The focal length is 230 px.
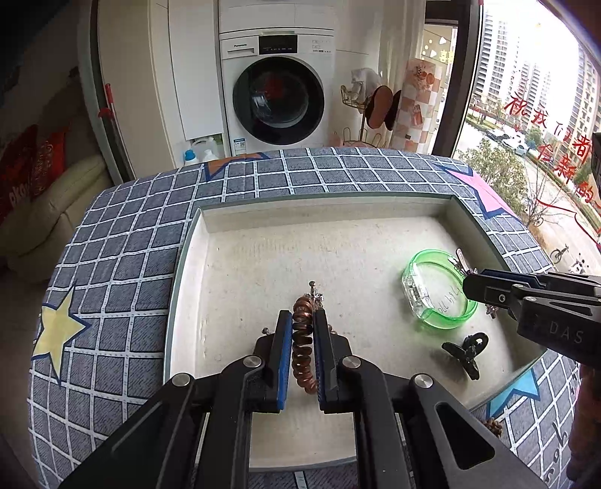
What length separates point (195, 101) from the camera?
3.163ft

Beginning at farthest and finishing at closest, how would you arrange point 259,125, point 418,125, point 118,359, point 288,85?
point 259,125
point 288,85
point 418,125
point 118,359

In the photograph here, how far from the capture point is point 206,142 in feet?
3.89

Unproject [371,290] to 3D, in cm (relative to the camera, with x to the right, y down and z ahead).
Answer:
(5.7, 2.8, 18.7)

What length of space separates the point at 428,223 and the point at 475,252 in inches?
2.68

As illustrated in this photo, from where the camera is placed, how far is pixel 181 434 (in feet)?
0.14

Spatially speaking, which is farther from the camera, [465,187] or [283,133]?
[283,133]

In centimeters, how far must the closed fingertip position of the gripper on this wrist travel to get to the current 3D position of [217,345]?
7.4

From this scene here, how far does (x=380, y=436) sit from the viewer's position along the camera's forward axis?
4.2 centimetres

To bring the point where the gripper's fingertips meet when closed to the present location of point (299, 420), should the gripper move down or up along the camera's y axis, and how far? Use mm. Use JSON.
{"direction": "down", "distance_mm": 70}

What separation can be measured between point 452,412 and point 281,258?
180mm

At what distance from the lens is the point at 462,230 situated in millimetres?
227

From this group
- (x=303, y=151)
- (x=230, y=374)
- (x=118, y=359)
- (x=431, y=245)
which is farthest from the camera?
(x=303, y=151)

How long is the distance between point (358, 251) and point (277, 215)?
8.7 centimetres

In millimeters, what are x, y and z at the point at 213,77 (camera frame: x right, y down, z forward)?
(-472, -945, 883)

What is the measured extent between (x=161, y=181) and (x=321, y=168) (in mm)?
255

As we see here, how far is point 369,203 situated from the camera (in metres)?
0.23

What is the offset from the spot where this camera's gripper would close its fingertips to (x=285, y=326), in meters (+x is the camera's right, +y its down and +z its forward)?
(-0.008, -0.004, -0.030)

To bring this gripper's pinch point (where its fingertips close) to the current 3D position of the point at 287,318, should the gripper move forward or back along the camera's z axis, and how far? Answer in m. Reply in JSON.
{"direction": "back", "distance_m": 0.023}

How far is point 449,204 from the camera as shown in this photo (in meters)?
0.24

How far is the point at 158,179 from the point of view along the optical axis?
31.0 cm

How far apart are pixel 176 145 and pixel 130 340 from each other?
1.18 meters

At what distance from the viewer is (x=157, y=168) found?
0.88 metres

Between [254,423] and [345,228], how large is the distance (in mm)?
194

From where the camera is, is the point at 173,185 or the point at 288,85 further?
the point at 288,85

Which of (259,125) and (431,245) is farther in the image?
(259,125)

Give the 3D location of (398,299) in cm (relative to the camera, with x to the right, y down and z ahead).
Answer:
(8.0, 3.5, 18.1)
